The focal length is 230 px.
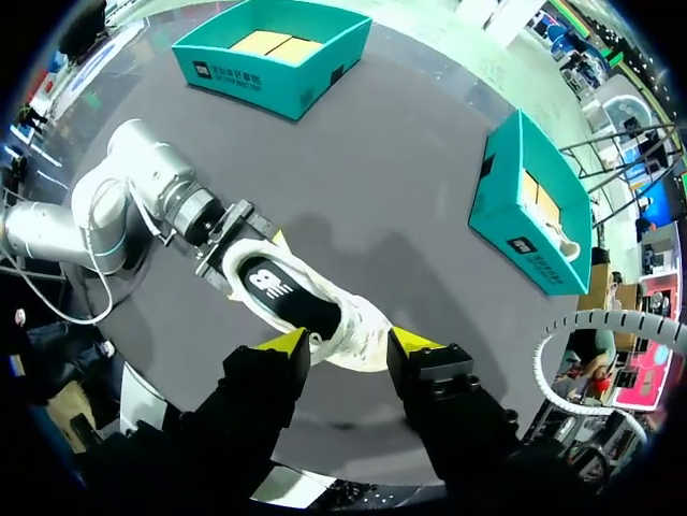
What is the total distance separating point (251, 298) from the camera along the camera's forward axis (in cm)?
27.4

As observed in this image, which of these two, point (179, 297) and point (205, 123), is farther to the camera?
point (205, 123)

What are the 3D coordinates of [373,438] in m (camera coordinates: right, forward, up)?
(0.048, 0.323, -0.367)

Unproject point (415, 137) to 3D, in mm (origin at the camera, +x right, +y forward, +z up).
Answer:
(144, 428, 235)

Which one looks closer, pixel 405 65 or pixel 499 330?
pixel 499 330

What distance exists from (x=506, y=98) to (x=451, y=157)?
19.71 inches

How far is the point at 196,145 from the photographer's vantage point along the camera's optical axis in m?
0.351

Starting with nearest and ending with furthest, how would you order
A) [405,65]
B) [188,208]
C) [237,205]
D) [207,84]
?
1. [188,208]
2. [237,205]
3. [207,84]
4. [405,65]

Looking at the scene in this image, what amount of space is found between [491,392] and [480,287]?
10.67 inches

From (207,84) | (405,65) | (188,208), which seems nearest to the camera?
(188,208)

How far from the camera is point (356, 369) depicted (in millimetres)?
297

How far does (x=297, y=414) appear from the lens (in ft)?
1.023

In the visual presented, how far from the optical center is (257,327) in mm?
327

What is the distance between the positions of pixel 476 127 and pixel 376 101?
279 mm

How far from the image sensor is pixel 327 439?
1.019 ft

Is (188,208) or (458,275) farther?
(458,275)

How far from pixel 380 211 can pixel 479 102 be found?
518 millimetres

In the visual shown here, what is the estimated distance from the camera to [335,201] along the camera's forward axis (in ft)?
1.243

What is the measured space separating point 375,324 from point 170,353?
0.376 metres

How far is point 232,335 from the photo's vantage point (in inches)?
12.50

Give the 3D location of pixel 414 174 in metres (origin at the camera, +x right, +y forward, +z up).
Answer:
(0.129, 0.413, 0.142)

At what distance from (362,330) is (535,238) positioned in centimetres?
34.7

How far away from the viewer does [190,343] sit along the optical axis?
0.300 meters
